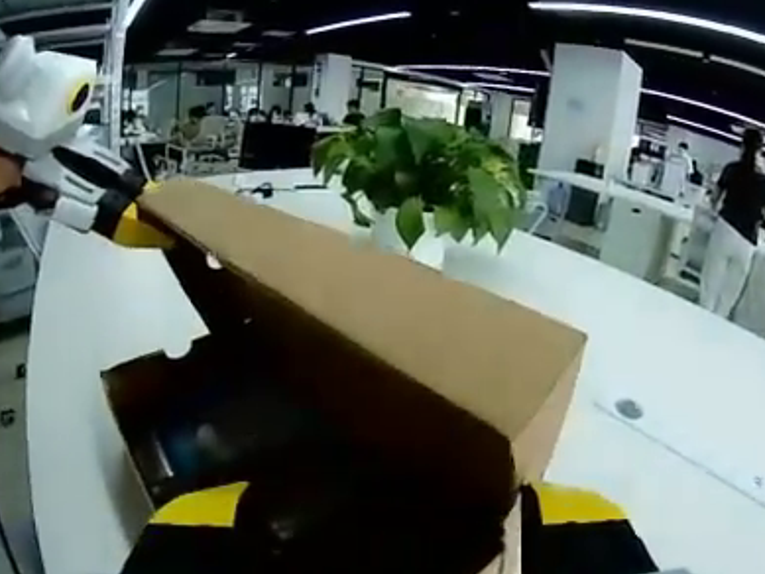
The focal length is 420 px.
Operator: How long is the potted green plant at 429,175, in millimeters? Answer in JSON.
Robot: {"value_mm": 365}
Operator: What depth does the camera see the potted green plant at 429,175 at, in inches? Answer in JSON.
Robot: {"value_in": 24.5}
